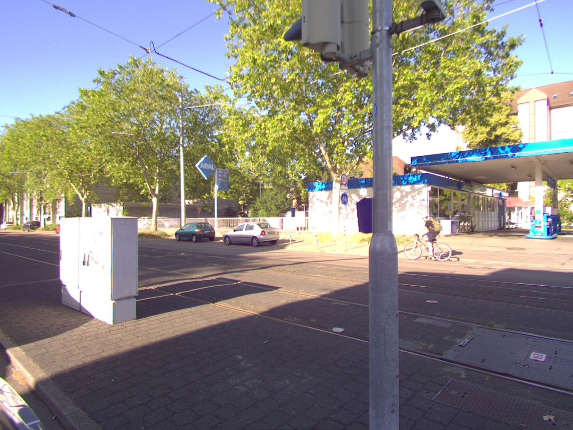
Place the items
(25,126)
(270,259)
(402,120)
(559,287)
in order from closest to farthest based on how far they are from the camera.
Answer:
1. (402,120)
2. (559,287)
3. (270,259)
4. (25,126)

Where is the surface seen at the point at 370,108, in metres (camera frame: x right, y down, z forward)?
(0.43, -0.54, 1.85)

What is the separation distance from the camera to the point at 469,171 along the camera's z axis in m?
25.3

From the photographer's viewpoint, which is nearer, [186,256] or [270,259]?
[270,259]

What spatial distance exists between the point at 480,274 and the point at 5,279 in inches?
459

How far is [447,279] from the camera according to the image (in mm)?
7953

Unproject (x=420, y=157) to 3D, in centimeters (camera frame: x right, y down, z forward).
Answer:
(858, -358, 2277)

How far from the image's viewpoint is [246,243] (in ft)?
72.0

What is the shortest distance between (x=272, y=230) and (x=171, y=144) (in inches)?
819

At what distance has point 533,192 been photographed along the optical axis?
1936 inches

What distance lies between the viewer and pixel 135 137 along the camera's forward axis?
3046cm

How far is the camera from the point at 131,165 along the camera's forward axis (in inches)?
1408

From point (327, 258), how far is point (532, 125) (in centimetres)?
4979

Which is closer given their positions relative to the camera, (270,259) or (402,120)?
(402,120)

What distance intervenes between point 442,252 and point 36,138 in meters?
42.5

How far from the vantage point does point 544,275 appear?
8.80 metres

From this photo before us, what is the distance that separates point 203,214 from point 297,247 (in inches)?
1434

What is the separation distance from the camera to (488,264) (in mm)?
12028

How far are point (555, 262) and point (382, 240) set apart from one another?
315 inches

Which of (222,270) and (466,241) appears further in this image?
(466,241)

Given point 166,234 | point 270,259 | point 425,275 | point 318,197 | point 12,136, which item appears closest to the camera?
point 425,275

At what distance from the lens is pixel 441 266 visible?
1092 centimetres

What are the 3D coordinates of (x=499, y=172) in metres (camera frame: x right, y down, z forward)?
(15.54, -3.04, 26.04)
